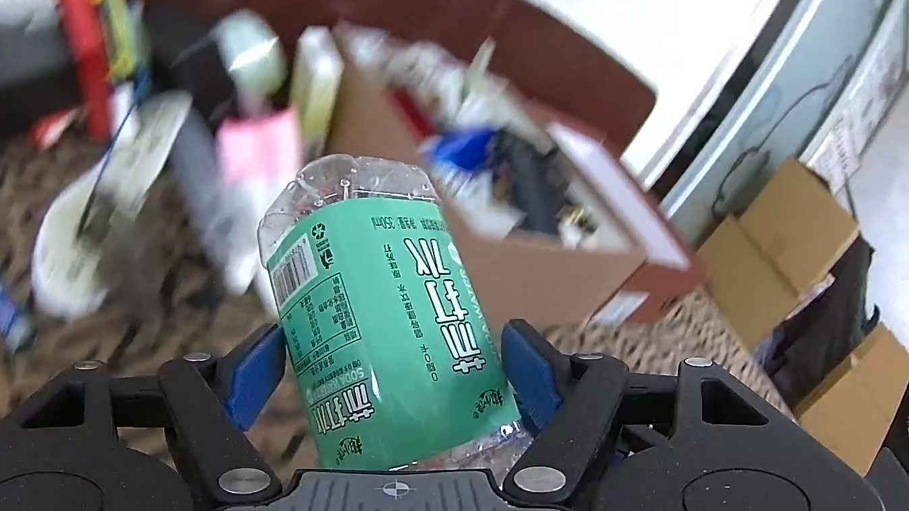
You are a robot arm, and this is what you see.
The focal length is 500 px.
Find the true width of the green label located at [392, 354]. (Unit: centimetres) 5.2 cm
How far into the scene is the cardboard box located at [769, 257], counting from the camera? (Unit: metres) 1.164 m
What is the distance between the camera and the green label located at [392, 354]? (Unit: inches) 4.7 in
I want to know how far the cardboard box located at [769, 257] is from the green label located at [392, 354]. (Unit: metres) 1.526 m
